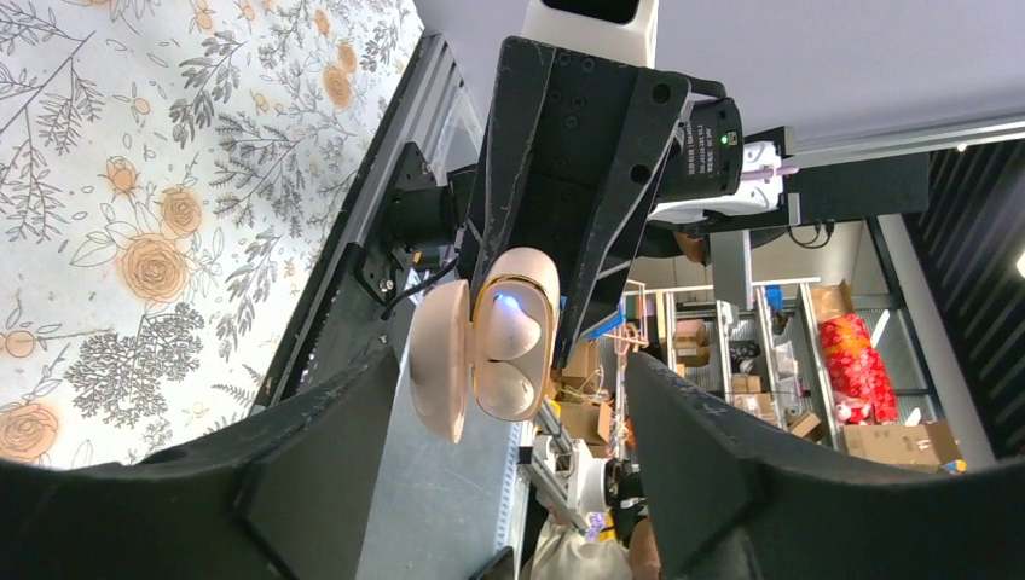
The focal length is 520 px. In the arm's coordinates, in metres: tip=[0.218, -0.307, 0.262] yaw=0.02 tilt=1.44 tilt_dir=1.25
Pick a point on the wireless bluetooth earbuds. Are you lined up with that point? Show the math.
Wireless bluetooth earbuds: at (513, 335)
Where the gripper would land, going straight down: (507, 360)
Error right in the picture ≈ -0.009 m
Error up in the picture ≈ 0.005 m
Picture right, in the arm's axes = (cos(yaw), sin(yaw)) = (cos(0.02), sin(0.02)) = (1.000, 0.020)
Picture up, in the arm's axes = (-sin(yaw), cos(yaw)) = (-0.020, 1.000)
Move = error right × picture right + error up × picture up = -0.009 × (1.000, 0.020) + 0.005 × (-0.020, 1.000) = (-0.009, 0.005) m
New position = tip + move = (0.218, -0.307) + (-0.009, 0.005) = (0.209, -0.302) m
Length of the move = √((-0.009)² + 0.005²) = 0.010 m
Lined up (within 0.02 m)? 0.010 < 0.02, so yes
